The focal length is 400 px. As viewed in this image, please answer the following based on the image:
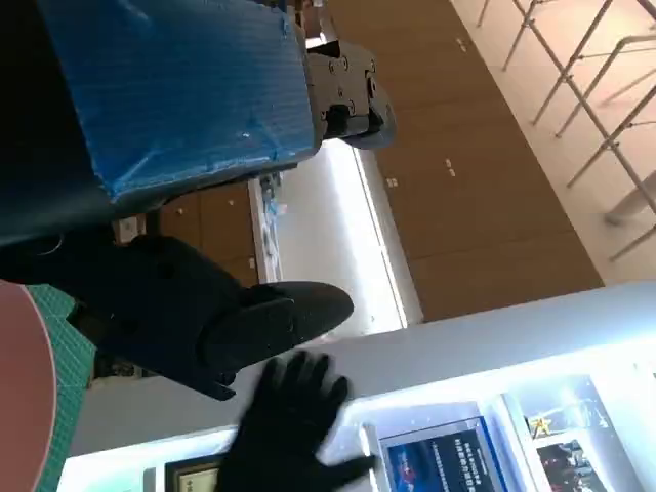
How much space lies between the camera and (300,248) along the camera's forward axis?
2152 millimetres

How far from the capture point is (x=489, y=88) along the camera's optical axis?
8.055 feet

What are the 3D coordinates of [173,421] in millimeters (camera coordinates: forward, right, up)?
(902, -345, -391)

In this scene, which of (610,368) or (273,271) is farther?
(273,271)

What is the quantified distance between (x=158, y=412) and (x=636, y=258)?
2344mm

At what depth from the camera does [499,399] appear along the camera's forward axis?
1051mm

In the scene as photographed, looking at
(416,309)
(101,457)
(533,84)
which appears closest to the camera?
(101,457)

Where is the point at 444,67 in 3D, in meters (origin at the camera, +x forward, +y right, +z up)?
(2.545, 0.749, 1.156)

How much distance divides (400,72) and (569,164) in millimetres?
1172

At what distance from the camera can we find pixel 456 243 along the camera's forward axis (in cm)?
198.1

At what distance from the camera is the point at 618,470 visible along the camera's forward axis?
0.999m

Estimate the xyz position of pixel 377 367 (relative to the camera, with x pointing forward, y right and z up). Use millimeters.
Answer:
(954, 121, -282)

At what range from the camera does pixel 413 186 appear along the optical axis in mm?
2139

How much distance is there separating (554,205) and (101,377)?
2.195m

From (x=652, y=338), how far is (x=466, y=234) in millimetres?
1072

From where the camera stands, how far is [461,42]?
104.54 inches

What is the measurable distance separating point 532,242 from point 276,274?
1.281 meters

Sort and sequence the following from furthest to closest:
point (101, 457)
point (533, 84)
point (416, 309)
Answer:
point (533, 84) → point (416, 309) → point (101, 457)

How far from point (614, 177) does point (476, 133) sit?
0.850 metres

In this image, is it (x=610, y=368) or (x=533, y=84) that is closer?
(x=610, y=368)

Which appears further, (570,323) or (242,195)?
(242,195)

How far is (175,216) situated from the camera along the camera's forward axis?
2.053 metres

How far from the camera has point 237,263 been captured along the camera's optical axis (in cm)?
192.4
